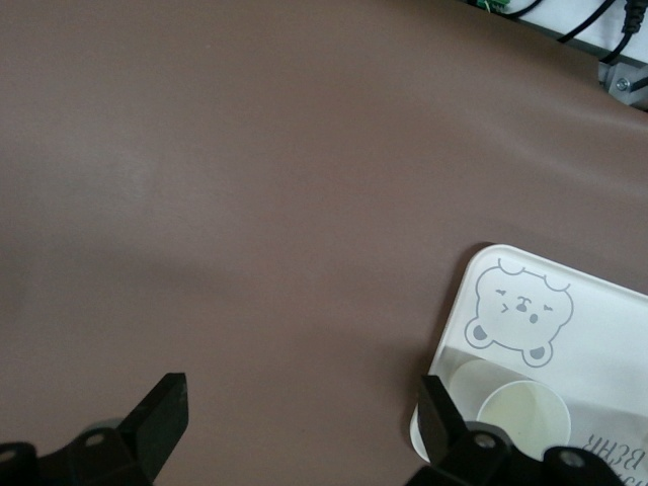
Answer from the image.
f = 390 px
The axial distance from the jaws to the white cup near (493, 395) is 13.6 cm.
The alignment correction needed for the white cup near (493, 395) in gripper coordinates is 14.0 cm to the right and 6.6 cm down.
